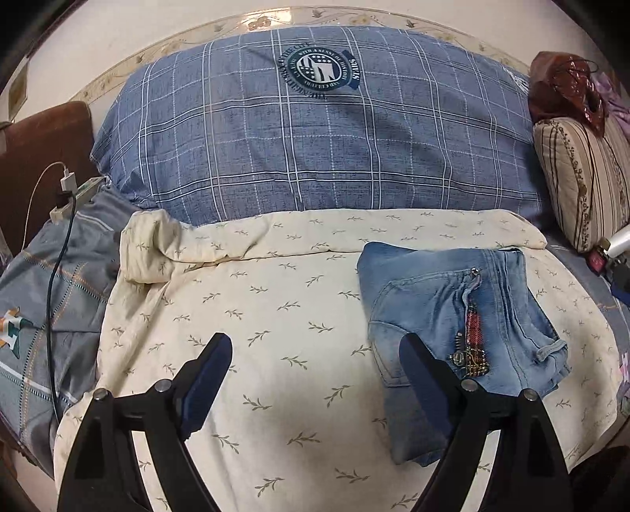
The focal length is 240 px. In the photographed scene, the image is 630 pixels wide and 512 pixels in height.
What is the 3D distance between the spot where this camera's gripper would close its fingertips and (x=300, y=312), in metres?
0.142

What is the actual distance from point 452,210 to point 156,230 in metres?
0.530

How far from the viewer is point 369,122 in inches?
14.74

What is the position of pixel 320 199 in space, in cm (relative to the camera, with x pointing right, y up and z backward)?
(1.2, 12.9, -42.7)

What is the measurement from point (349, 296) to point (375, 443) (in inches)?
6.62

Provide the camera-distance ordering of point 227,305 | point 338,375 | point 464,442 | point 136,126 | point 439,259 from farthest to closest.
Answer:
point 136,126 > point 227,305 > point 439,259 > point 338,375 > point 464,442

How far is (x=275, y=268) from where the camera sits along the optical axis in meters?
0.339

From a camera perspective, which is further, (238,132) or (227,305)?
(238,132)

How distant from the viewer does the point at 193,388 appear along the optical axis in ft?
0.228

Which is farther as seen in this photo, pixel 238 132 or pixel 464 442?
pixel 238 132

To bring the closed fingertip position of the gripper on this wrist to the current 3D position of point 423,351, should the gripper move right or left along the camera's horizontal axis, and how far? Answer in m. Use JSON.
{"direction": "right", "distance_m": 0.046}

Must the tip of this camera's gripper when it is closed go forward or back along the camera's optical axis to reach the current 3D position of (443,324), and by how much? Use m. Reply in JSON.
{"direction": "forward", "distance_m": 0.040}

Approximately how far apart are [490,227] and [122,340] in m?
0.608

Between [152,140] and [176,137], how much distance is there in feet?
0.196

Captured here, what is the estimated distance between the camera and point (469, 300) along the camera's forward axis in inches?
7.05

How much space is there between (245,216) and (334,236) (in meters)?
0.179

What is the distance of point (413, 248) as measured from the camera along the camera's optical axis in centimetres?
33.7

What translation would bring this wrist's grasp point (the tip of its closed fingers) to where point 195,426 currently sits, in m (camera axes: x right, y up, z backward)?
(-0.040, -0.019, 0.067)

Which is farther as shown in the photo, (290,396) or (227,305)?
(227,305)

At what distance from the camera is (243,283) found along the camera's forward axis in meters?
0.320

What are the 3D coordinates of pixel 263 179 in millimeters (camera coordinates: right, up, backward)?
(-90, 163, -406)

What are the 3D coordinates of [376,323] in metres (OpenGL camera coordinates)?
(0.055, -0.046, -0.206)

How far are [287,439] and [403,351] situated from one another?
0.134 meters

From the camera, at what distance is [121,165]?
0.364 metres

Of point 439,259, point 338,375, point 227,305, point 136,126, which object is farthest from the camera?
point 136,126

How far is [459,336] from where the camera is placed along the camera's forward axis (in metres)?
0.161

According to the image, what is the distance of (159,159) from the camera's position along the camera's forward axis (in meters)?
0.374
